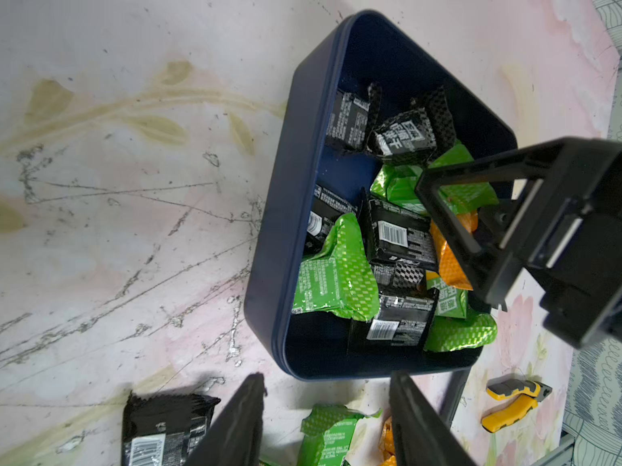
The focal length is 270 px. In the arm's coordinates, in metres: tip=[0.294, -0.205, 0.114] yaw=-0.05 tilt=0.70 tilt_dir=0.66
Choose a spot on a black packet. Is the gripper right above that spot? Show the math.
Black packet: at (167, 422)
Where the gripper would land: (279, 343)
Error right in the picture ~ -0.047 m
Error up in the picture ~ -0.045 m
Picture right, in the arm's axes = (cos(yaw), sin(yaw)) = (cos(-0.05), sin(-0.05)) = (0.999, -0.050)
Picture up, in the arm's axes = (-sin(yaw), cos(yaw)) = (0.050, 0.999)
Move = error right * picture right + error up * picture up = -0.047 * (0.999, -0.050) + (-0.045) * (0.050, 0.999) = (-0.049, -0.043) m
Goal = tip + move = (0.294, -0.205) + (-0.049, -0.043) = (0.245, -0.248) m
Distance to move = sqrt((-0.049)**2 + (-0.043)**2) = 0.065 m
Lined up (within 0.02 m)? 0.065 >= 0.02, so no
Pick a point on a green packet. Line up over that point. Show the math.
Green packet: at (337, 288)
Where the gripper would land: (279, 343)
Error right in the picture ~ 0.047 m
Error up in the picture ~ 0.015 m
Picture right, in the arm's axes = (cos(yaw), sin(yaw)) = (cos(-0.05), sin(-0.05)) = (0.999, -0.050)
Picture up, in the arm's axes = (-sin(yaw), cos(yaw)) = (0.050, 0.999)
Move = error right * picture right + error up * picture up = 0.047 * (0.999, -0.050) + 0.015 * (0.050, 0.999) = (0.048, 0.013) m
Goal = tip + move = (0.294, -0.205) + (0.048, 0.013) = (0.342, -0.192) m
Distance to move = sqrt(0.048**2 + 0.013**2) = 0.050 m
Lined up before the move (within 0.02 m)? 0.050 >= 0.02, so no
